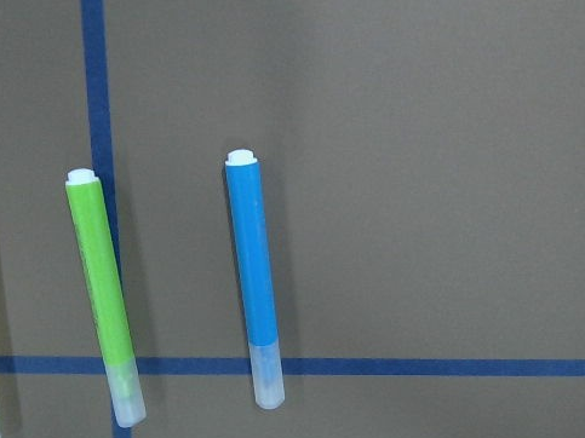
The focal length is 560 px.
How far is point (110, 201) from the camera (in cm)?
27.5
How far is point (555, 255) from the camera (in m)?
0.292
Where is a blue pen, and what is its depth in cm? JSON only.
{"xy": [244, 172], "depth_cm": 26.0}
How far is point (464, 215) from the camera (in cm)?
28.5
